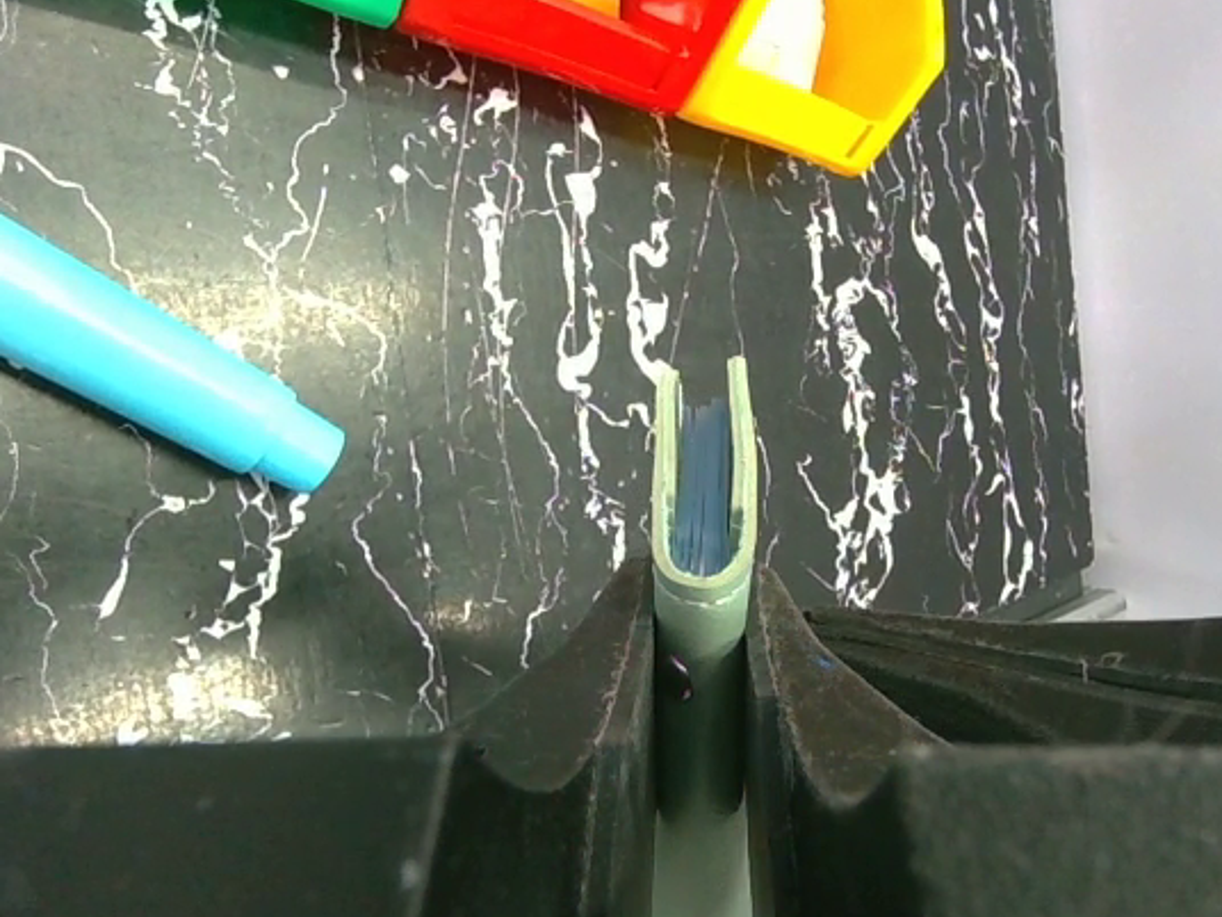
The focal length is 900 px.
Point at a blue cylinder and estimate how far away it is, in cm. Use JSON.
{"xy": [78, 329], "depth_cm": 24.1}
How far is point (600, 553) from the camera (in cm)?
38.8
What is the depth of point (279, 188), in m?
0.302
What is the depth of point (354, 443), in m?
0.319
